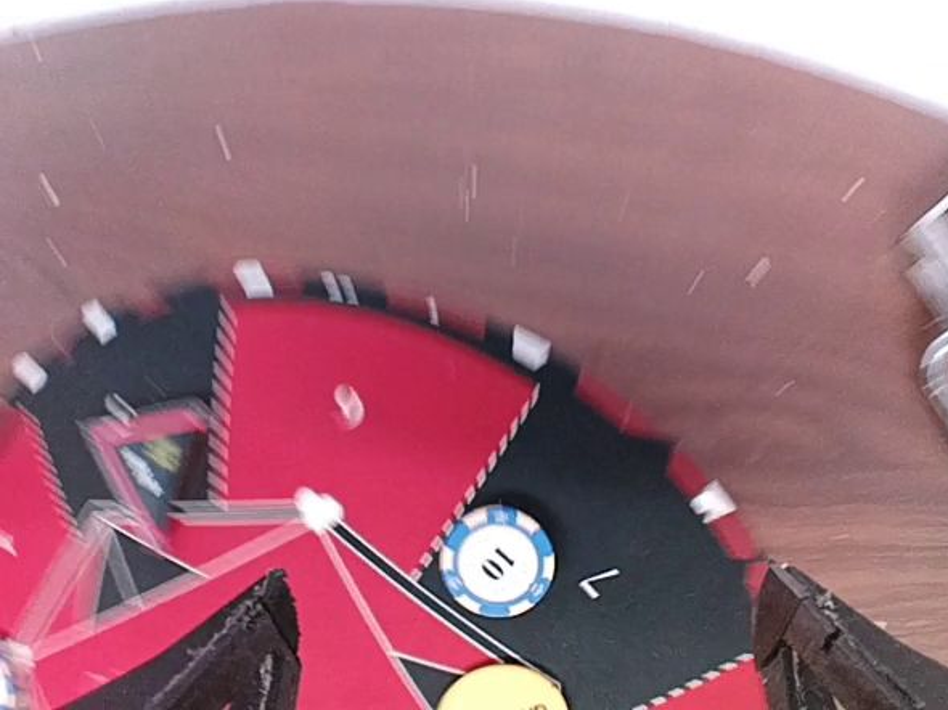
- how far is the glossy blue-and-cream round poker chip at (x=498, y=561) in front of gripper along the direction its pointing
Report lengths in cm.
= 7.1
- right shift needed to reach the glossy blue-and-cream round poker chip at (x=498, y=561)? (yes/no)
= no
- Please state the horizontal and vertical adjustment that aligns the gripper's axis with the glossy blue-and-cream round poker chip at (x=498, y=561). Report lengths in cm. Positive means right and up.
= [-1.0, -6.7]
